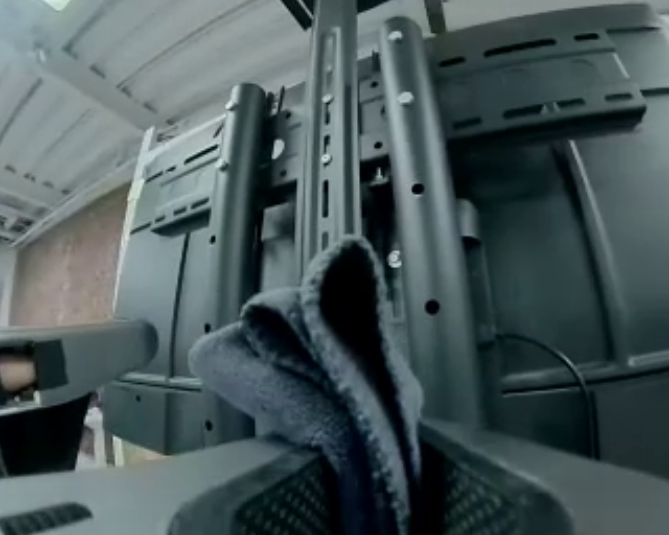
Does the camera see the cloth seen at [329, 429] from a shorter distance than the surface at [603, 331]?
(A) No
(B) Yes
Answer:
B
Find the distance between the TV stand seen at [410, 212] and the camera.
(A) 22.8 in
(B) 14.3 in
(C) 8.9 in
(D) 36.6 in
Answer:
C
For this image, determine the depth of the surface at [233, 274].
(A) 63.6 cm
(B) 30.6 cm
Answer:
B
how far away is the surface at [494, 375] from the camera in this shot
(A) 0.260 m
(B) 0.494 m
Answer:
A
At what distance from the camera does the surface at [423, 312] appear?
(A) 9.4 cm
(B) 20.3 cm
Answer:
B
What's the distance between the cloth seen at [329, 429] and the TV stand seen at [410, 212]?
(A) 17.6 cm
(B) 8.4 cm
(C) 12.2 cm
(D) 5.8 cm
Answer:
A
